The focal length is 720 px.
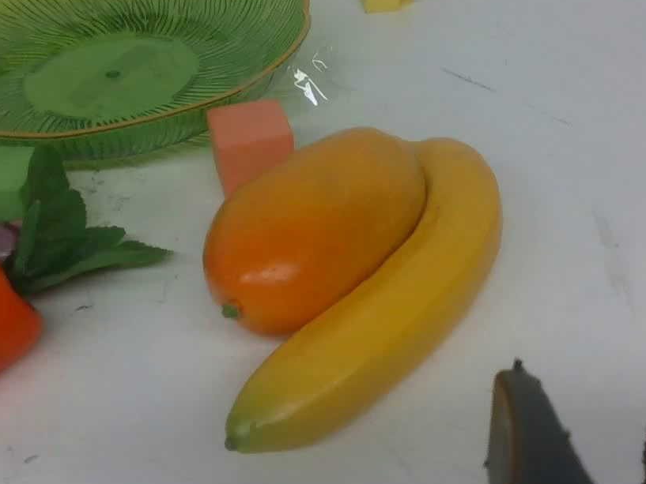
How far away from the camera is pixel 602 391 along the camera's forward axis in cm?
25.4

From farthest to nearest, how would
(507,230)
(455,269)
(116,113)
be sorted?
1. (116,113)
2. (507,230)
3. (455,269)

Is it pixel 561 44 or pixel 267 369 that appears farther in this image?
pixel 561 44

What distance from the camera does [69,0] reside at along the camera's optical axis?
47.6cm

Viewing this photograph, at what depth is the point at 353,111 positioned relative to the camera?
0.397 m

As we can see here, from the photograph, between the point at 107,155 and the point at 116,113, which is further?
the point at 116,113

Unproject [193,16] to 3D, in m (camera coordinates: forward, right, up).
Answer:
(0.472, -0.085, 0.148)

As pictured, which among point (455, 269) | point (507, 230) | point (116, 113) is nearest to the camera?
point (455, 269)

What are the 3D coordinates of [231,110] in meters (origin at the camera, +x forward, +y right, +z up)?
(0.333, -0.043, 0.061)

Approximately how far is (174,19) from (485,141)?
0.230 metres

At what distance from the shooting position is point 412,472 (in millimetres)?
234

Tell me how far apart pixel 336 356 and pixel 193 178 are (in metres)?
0.162

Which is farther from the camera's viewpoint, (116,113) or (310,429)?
(116,113)

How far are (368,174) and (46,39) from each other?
0.953 ft

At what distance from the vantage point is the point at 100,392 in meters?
0.263

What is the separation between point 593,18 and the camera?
18.24 inches

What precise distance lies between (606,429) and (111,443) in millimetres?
169

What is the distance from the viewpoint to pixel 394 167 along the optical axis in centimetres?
28.3

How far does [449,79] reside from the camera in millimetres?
417

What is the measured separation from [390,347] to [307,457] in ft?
0.153

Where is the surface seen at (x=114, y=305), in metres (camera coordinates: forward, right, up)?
(0.296, -0.086, -0.027)

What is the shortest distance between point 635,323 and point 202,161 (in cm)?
21.6

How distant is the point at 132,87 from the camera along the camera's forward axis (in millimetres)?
423
